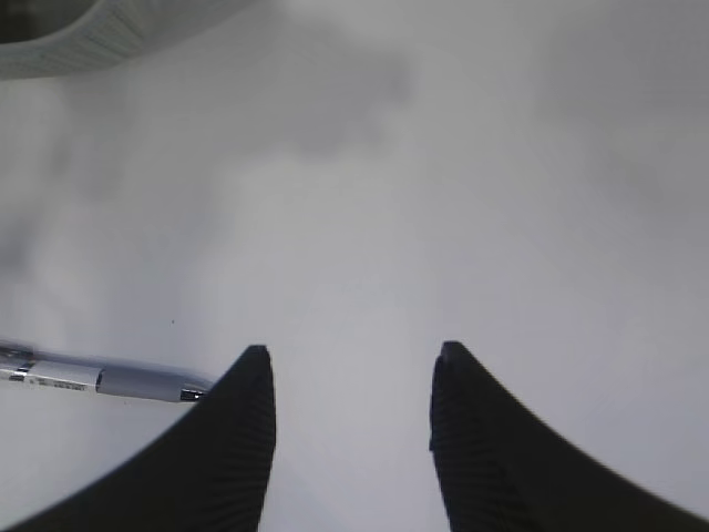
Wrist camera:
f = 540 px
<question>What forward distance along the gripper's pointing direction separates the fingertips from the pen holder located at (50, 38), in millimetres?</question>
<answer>85 mm</answer>
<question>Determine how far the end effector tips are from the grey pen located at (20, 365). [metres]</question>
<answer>0.217 m</answer>
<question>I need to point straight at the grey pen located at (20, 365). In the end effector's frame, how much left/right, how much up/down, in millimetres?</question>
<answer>left by 157 mm / down by 89 mm</answer>
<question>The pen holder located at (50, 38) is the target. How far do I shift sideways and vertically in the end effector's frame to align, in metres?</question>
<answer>left by 0.092 m / up by 0.061 m</answer>
